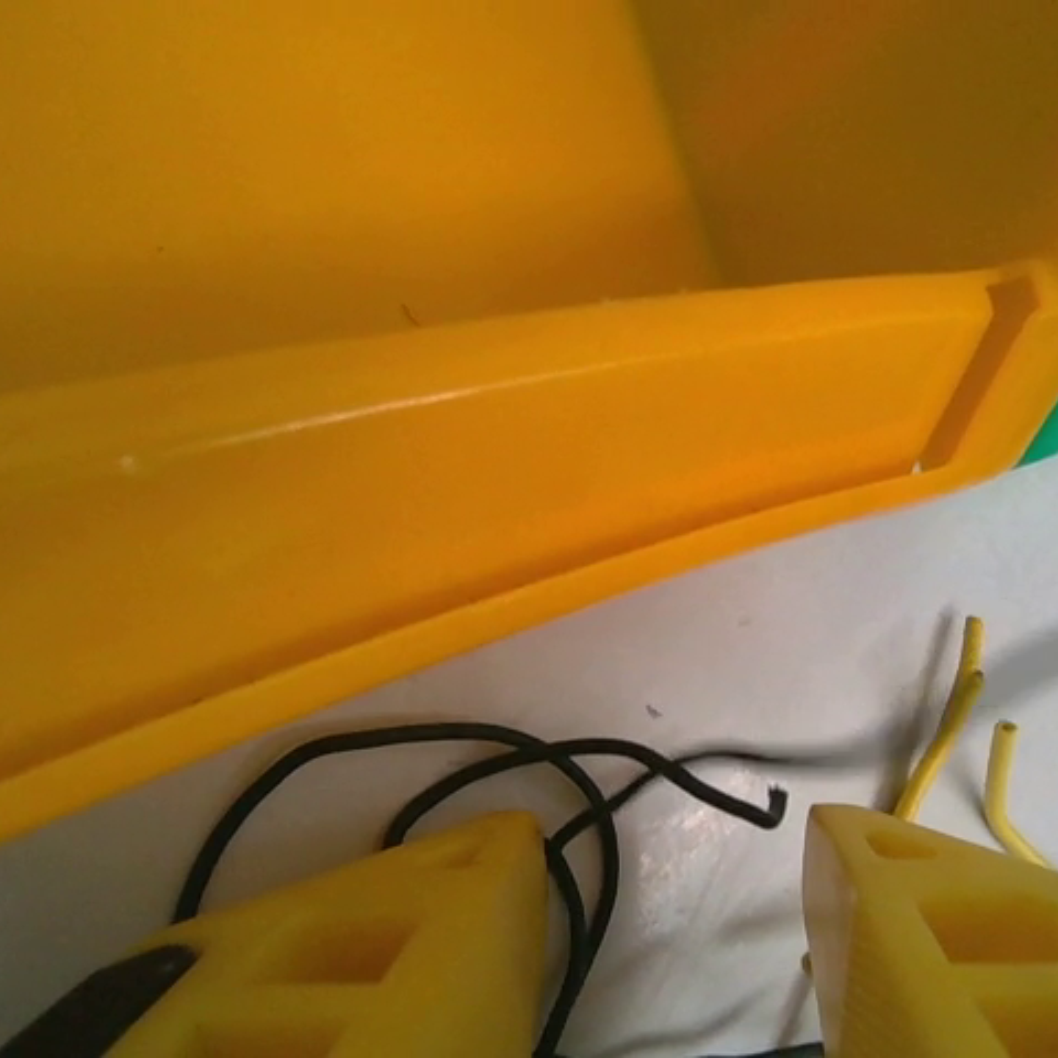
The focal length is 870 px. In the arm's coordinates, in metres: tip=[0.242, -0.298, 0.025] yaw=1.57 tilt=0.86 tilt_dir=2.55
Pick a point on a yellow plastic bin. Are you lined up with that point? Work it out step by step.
Yellow plastic bin: at (538, 329)
Spot straight below the gripper: (618, 839)
Gap right in the image ≈ -0.033 m
Gap up in the image ≈ 0.037 m
Image right, in the arm's axes = (cos(yaw), sin(yaw)) = (cos(1.57), sin(1.57)) = (0.001, 1.000)
Image up, in the arm's axes = (-sin(yaw), cos(yaw)) = (-1.000, 0.001)
Move = gap right * image right + gap up * image up = -0.033 * (0.001, 1.000) + 0.037 * (-1.000, 0.001) = (-0.037, -0.033) m
Target = tip + move = (0.242, -0.298) + (-0.037, -0.033) = (0.205, -0.331) m
Distance to move = sqrt((-0.037)^2 + (-0.033)^2) = 0.050 m
Lined up (within 0.02 m)? 0.050 >= 0.02, so no
